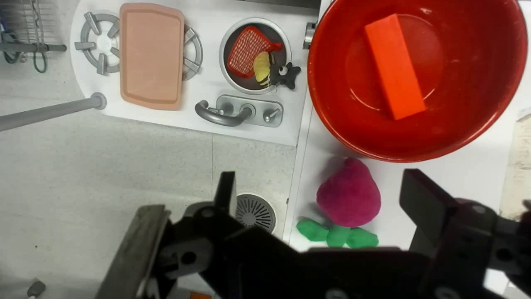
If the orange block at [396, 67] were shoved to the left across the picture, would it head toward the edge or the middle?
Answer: The middle.
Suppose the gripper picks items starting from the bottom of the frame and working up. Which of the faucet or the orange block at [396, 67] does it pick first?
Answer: The faucet.
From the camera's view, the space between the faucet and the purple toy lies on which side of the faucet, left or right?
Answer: Right.
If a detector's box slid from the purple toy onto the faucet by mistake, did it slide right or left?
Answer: Left.
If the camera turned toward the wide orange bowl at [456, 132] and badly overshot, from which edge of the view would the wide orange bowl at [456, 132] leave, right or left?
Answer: Left.
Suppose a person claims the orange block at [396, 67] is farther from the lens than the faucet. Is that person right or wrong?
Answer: Wrong.
